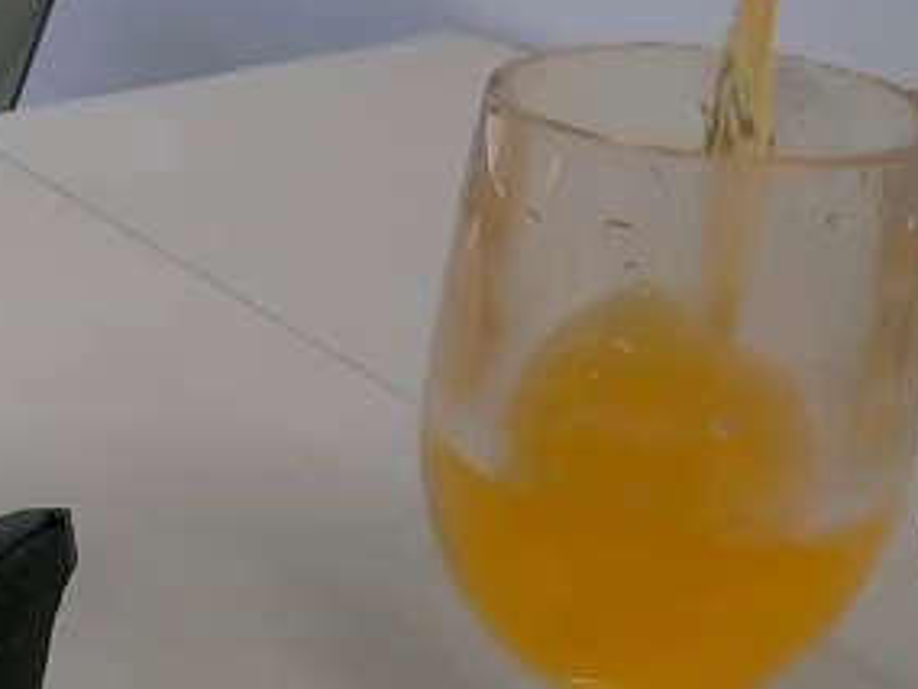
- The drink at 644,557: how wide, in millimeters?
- ~52 mm
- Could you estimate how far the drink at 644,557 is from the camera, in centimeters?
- ~15.9 cm
